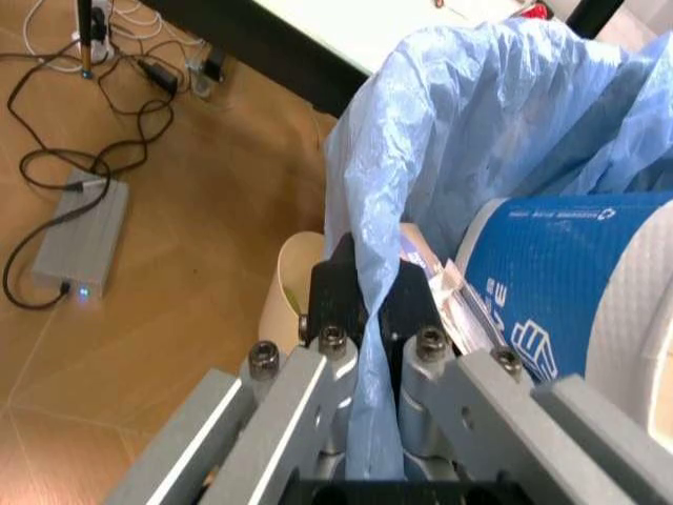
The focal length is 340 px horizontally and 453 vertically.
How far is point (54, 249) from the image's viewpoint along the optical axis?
30.29 inches

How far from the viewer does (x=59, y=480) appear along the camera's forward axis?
0.64m

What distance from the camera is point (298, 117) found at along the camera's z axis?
59.46 inches

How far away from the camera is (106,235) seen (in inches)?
33.02

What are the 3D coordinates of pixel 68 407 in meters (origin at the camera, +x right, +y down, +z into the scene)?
(-0.551, 0.234, 0.693)

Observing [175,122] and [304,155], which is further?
[304,155]

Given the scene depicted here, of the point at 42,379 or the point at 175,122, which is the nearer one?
the point at 42,379

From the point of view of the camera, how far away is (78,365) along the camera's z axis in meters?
0.73

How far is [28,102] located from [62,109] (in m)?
0.07

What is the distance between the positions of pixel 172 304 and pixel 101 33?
0.72 m

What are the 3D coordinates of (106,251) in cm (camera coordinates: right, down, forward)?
(-55.7, -0.8, 81.9)

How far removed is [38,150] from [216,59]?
0.58 m

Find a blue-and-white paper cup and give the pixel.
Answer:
(557, 274)

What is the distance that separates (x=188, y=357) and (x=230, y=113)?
767 mm

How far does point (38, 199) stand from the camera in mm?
842

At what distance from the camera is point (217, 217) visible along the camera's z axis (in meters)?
1.07

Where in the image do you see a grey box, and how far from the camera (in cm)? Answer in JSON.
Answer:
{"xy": [79, 237], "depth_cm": 80.5}

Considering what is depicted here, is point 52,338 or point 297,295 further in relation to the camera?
point 297,295

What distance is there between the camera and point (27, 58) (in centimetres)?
100.4
